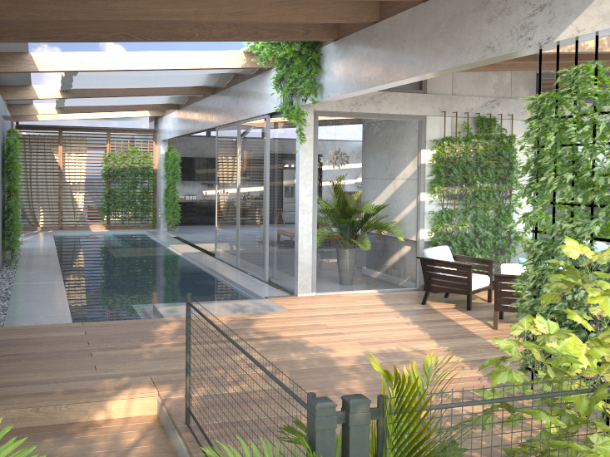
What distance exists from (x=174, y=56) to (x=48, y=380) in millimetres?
6148

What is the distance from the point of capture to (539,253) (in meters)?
5.45

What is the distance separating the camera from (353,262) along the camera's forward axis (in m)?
10.9

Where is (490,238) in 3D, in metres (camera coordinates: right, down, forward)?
(2.87, 0.16, 11.40)

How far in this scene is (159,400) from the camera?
581cm

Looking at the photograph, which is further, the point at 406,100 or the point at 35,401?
the point at 406,100

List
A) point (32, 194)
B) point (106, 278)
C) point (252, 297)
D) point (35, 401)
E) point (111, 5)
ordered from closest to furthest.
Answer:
point (35, 401), point (111, 5), point (252, 297), point (106, 278), point (32, 194)

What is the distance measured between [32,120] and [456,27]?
16.7 meters

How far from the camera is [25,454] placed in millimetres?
2425

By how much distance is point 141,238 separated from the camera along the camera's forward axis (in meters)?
20.3

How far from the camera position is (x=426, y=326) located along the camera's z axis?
28.0ft

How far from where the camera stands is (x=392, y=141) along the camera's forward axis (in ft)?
35.9

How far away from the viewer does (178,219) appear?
21.3 metres

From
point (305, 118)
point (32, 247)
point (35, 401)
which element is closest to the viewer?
point (35, 401)

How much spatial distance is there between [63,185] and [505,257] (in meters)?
15.1

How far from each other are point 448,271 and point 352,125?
257cm

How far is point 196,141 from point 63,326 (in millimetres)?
17347

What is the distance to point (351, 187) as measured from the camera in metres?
10.8

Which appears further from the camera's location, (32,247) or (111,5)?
(32,247)

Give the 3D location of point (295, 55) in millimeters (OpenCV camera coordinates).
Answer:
(-130, -2257, 9524)

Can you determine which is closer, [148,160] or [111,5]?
[111,5]

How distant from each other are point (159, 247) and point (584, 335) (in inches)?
559

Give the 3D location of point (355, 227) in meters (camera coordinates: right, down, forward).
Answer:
(0.75, -0.02, 10.84)
